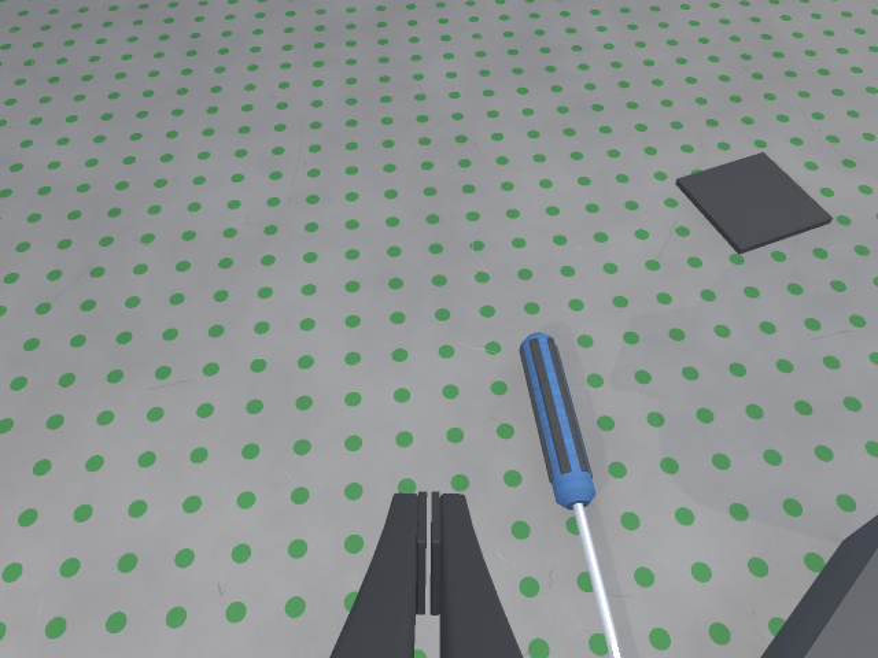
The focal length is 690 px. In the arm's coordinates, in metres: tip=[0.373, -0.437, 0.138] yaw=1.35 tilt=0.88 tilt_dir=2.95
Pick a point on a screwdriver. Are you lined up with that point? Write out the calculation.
Screwdriver: at (564, 454)
Where the gripper would land if lowered straight down: (437, 634)
Offset right in the picture ~ 0.046 m
Offset up in the picture ~ 0.060 m
Picture right, in the arm's axes = (cos(yaw), sin(yaw)) = (cos(1.35), sin(1.35)) = (0.219, 0.976)
Picture up, in the arm's axes = (-sin(yaw), cos(yaw)) = (-0.976, 0.219)
Move = offset right * picture right + offset up * picture up = 0.046 * (0.219, 0.976) + 0.060 * (-0.976, 0.219) = (-0.048, 0.058) m
Goal = tip + move = (0.373, -0.437) + (-0.048, 0.058) = (0.325, -0.379) m
Length of the move = sqrt((-0.048)**2 + 0.058**2) = 0.075 m
Lined up (within 0.02 m)? 0.075 >= 0.02, so no
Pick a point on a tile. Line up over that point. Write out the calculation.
Tile: at (752, 202)
Where the gripper would land if lowered straight down: (437, 634)
Offset right in the picture ~ 0.158 m
Offset up in the picture ~ 0.207 m
Picture right, in the arm's axes = (cos(yaw), sin(yaw)) = (cos(1.35), sin(1.35)) = (0.219, 0.976)
Picture up, in the arm's axes = (-sin(yaw), cos(yaw)) = (-0.976, 0.219)
Move = offset right * picture right + offset up * picture up = 0.158 * (0.219, 0.976) + 0.207 * (-0.976, 0.219) = (-0.167, 0.200) m
Goal = tip + move = (0.373, -0.437) + (-0.167, 0.200) = (0.206, -0.237) m
Length of the move = sqrt((-0.167)**2 + 0.200**2) = 0.261 m
Lined up before the move (within 0.02 m)? 0.261 >= 0.02, so no
